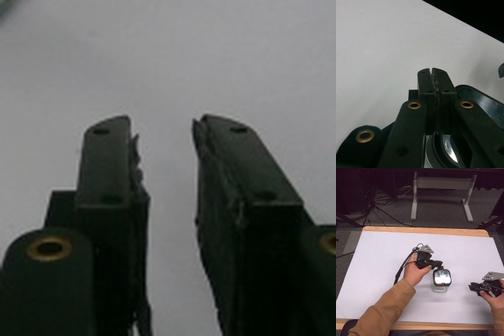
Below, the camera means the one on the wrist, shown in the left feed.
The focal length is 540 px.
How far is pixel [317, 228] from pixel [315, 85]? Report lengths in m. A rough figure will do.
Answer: 0.11 m
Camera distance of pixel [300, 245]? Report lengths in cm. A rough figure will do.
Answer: 7 cm
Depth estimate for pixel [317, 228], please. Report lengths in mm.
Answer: 76 mm
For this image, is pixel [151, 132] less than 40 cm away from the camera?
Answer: Yes
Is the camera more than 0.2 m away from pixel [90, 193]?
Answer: No
